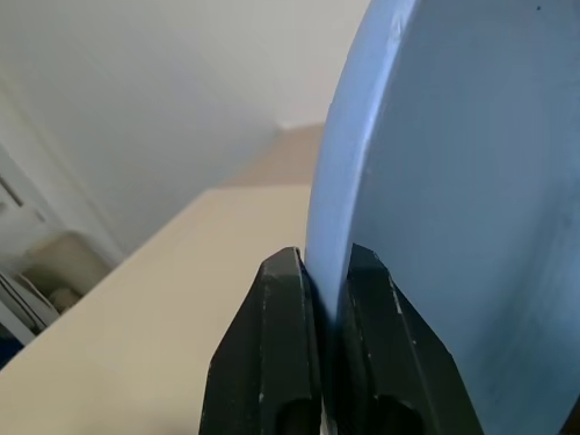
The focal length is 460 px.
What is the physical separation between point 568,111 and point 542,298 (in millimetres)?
75

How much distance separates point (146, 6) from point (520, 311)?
2.738ft

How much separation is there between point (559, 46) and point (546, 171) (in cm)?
4.9

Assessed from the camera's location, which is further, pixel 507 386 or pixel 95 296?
pixel 95 296

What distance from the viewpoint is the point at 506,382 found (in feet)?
0.577

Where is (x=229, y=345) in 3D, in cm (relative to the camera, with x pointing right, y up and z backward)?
(-0.9, -1.9, -6.6)

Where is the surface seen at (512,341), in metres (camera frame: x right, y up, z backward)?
(0.088, -0.049, -0.183)

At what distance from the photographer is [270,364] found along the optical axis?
62 millimetres

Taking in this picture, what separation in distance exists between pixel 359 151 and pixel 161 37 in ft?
2.880

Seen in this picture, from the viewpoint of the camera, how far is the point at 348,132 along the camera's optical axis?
7.2cm

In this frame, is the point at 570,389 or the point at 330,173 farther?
the point at 570,389

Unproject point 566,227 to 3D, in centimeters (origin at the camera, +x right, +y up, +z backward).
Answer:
(11.6, -0.4, -19.6)

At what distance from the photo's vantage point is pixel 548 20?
141 millimetres

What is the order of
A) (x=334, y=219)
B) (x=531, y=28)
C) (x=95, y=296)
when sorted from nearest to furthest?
(x=334, y=219)
(x=531, y=28)
(x=95, y=296)

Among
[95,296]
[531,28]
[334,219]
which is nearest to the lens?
[334,219]

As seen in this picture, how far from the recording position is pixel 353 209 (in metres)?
0.071

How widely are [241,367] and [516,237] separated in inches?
5.92

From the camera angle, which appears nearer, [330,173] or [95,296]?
[330,173]

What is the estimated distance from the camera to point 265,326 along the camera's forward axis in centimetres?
6.6

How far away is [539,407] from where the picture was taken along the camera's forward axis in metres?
0.175

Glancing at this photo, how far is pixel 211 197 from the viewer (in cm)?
75.0

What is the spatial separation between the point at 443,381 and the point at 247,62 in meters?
0.800

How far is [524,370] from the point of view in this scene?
181 mm
